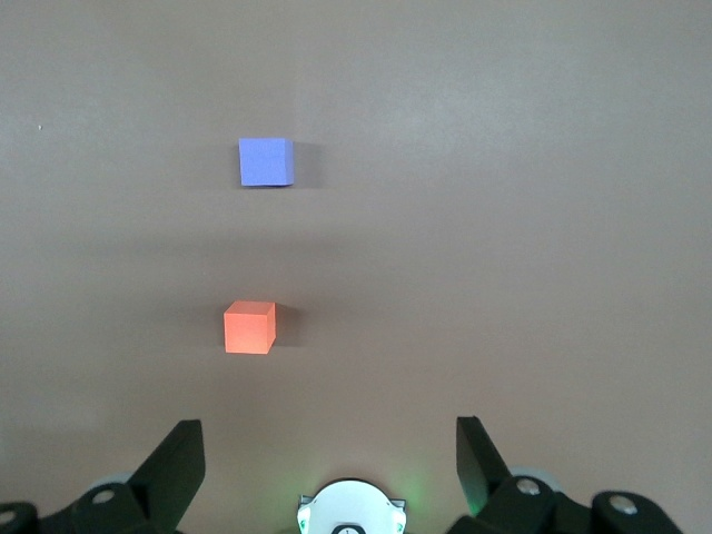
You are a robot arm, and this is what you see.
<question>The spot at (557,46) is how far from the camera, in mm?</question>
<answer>570mm</answer>
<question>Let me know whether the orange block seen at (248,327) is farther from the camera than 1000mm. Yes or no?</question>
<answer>no</answer>
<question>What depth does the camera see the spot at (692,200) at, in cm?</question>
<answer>61.0cm</answer>
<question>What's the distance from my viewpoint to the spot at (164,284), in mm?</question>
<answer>668mm</answer>
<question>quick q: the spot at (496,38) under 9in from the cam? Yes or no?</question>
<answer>no</answer>
